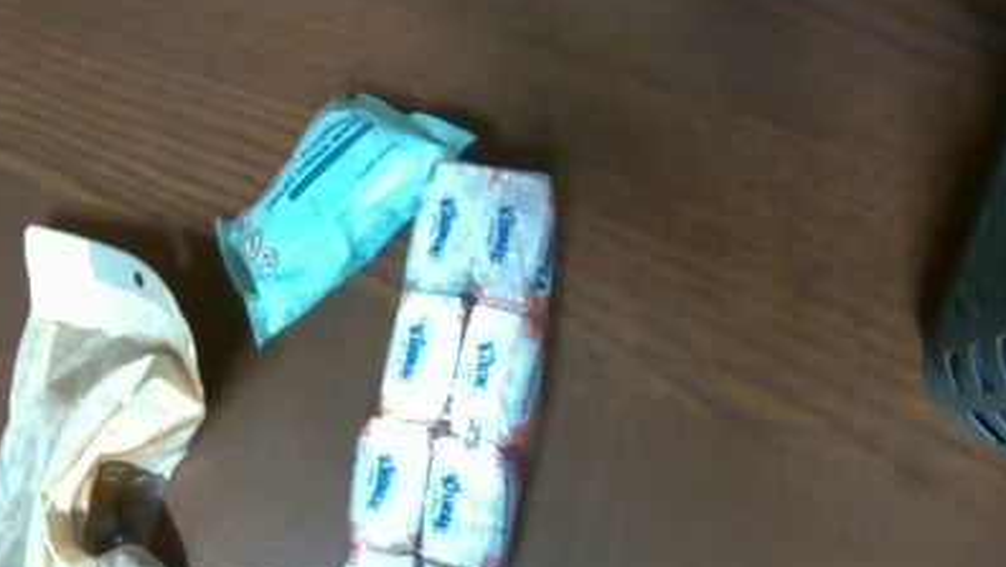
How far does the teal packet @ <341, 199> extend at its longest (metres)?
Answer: It comes to about 0.114 m.
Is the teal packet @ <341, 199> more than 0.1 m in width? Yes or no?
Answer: No.
